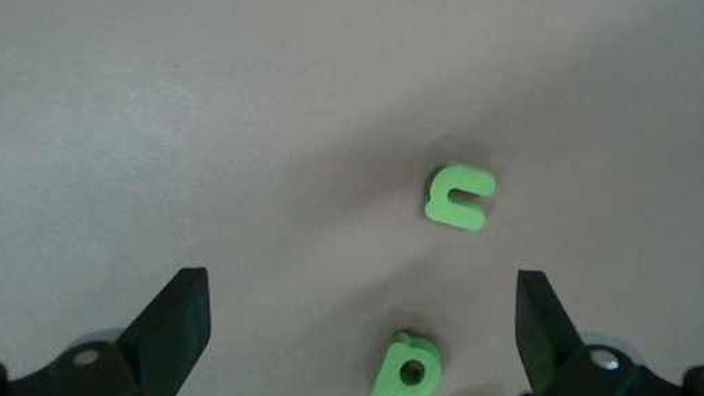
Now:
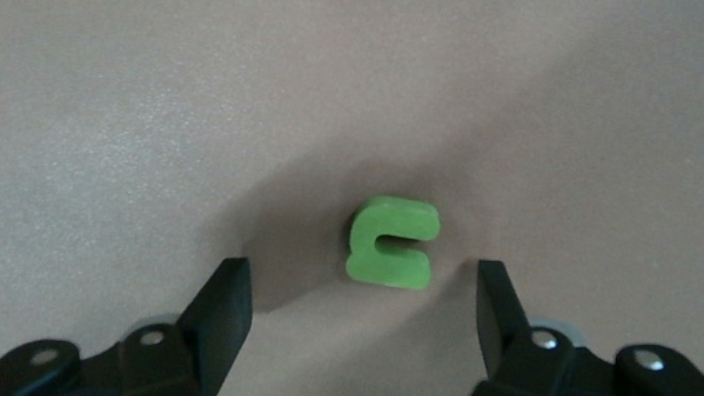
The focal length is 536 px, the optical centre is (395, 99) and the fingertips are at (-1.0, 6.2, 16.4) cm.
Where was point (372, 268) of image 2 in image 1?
[442, 211]
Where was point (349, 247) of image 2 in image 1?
[428, 195]
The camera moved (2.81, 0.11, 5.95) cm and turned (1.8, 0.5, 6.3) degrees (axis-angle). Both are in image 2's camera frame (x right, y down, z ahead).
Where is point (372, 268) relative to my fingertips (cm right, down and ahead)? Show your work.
In image 1: (442, 211)
Lens distortion: small
Without the rotation = (442, 211) rotated by (-1.8, -0.5, -6.3) degrees = (451, 223)
Parallax in x = 451 - 372 = 79 px
Pixels from centre = 451 - 395 = 56 px
Depth = (focal length * move right - pixels from centre * move ahead) / parallax = (536 * 2.81 - 56 * 5.95) / 79 = (1506.16 - 333.2) / 79 = 1172.96 / 79 = 14.8 cm
Right of the camera = (x - centre x) * depth / focal length = (372 - 395) * 14.8 / 536 = -0.6 cm
Down from the camera = (y - centre y) * depth / focal length = (268 - 99) * 14.8 / 536 = 4.7 cm
Offset = (right, down, depth) - fingertips = (-0.6, 4.7, 14.8) - (-1.0, 6.2, 16.4) = (0.4, -1.5, -1.6) cm
If I closed now, would that point be between the fingertips? maybe
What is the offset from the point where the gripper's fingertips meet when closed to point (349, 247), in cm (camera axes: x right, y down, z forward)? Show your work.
In image 1: (428, 195)
Lens distortion: small
Without the rotation = (428, 195) rotated by (-1.8, -0.5, -6.3) degrees = (435, 208)
Parallax in x = 435 - 349 = 86 px
Pixels from centre = 435 - 395 = 40 px
Depth = (focal length * move right - pixels from centre * move ahead) / parallax = (536 * 2.81 - 40 * 5.95) / 86 = (1506.16 - 238) / 86 = 1268.16 / 86 = 14.7 cm
Right of the camera = (x - centre x) * depth / focal length = (349 - 395) * 14.7 / 536 = -1.3 cm
Down from the camera = (y - centre y) * depth / focal length = (247 - 99) * 14.7 / 536 = 4.1 cm
Offset = (right, down, depth) - fingertips = (-1.3, 4.1, 14.7) - (-1.0, 6.2, 16.4) = (-0.3, -2.1, -1.7) cm
If I closed now, would that point be between the fingertips? no
